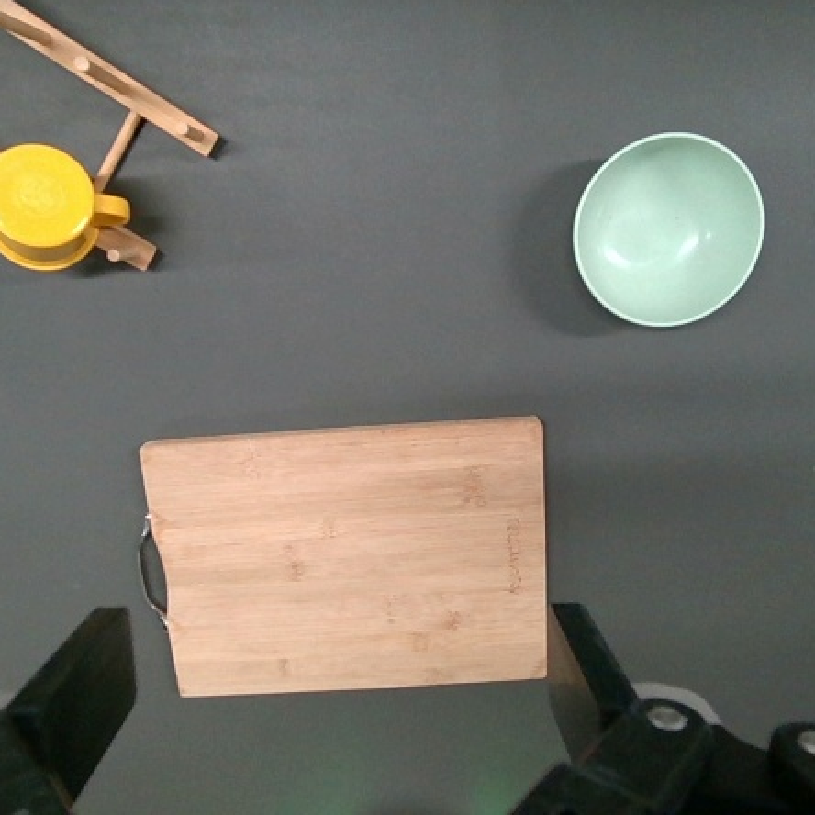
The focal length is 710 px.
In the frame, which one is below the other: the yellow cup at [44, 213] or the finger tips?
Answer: The finger tips
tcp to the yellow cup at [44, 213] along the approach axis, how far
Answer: 30.2 cm
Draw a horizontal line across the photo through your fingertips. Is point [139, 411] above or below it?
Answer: Above
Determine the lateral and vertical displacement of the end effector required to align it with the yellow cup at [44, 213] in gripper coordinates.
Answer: Left by 20.9 cm / up by 14.4 cm
